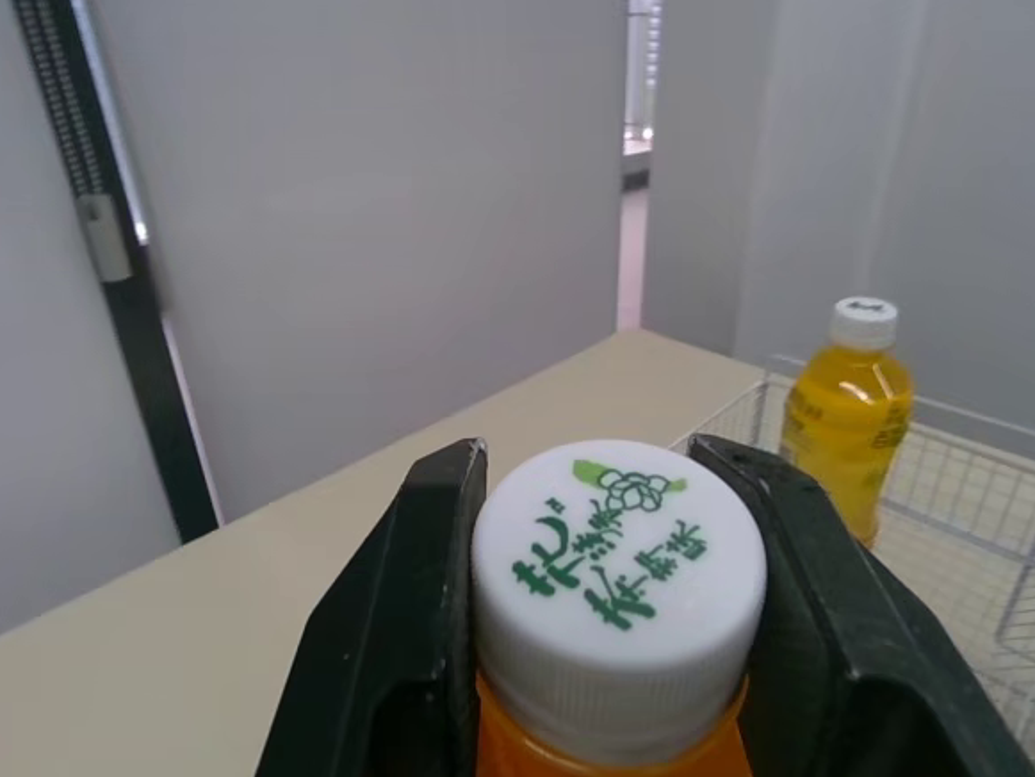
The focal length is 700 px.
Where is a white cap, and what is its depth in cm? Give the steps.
Pixel: (622, 567)
Edges: (619, 442), (619, 765)
Apparent size = 765 - 442 = 323 px
Actual size ≈ 3.5 cm
Distance from the camera = focal length · actual size / apparent size = 700 · 3.5 / 323 = 7.6 cm
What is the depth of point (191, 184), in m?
0.69
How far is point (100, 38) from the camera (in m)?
0.59
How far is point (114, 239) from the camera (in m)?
0.64
